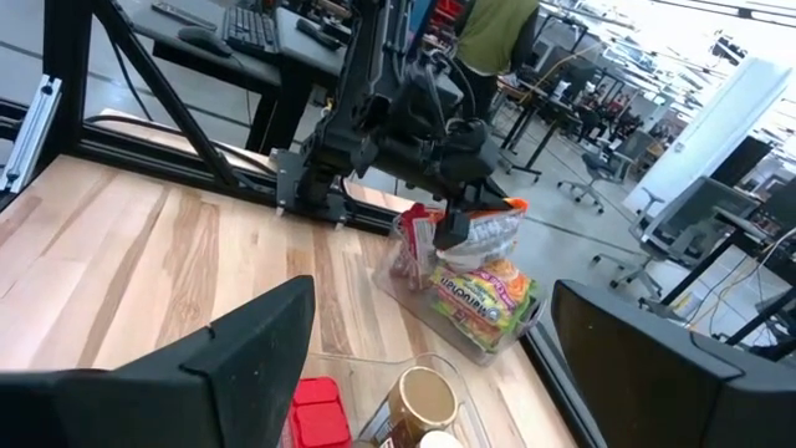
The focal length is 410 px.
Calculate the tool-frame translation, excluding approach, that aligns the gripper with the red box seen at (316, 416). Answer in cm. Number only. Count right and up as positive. (-7.7, -20.4)
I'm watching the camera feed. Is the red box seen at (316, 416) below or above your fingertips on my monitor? below
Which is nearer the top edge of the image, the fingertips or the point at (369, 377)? the fingertips
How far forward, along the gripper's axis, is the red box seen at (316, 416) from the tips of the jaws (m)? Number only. 0.156
